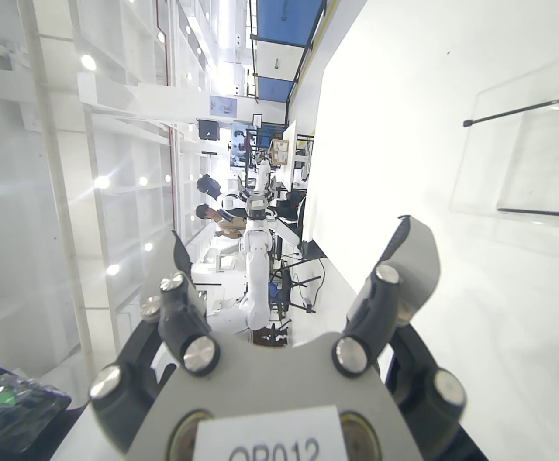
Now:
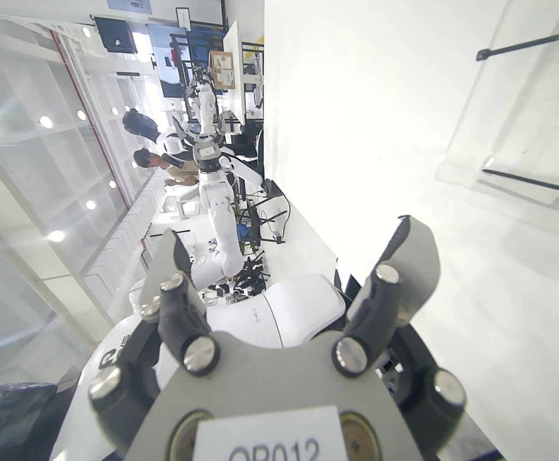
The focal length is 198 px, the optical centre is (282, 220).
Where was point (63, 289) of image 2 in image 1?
[97, 322]
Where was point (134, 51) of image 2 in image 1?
[217, 139]
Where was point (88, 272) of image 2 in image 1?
[123, 309]
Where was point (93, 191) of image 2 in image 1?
[154, 235]
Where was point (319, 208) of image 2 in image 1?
[351, 259]
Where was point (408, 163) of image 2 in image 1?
[432, 210]
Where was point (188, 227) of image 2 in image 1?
[220, 281]
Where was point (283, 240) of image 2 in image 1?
[313, 309]
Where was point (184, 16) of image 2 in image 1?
[257, 119]
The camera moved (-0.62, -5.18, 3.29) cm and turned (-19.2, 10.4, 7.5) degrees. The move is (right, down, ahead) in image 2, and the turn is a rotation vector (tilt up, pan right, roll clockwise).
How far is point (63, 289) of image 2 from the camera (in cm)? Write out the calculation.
Same point in image 1: (97, 322)
Lens distortion: too large to triangulate
Depth ≈ 341.8 cm
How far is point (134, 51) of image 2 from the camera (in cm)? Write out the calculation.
Same point in image 1: (217, 139)
Lens distortion: small
Corrected for the turn = (217, 139) rotated by (19.2, -10.4, -7.5) degrees = (132, 47)
Shift in y = 47 - 51 = -4 px, too small to triangulate
Depth ≈ 404.3 cm
